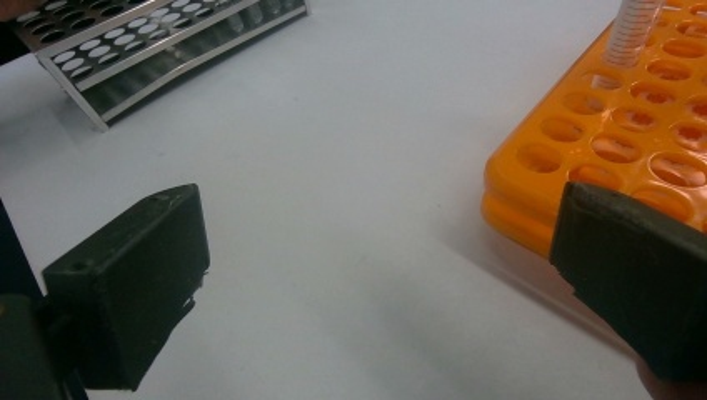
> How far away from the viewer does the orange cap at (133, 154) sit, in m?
No orange cap visible
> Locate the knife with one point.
Can't see any knife
> Report the depth value at the metal rack at (159, 50). Report lengths in m.
0.309
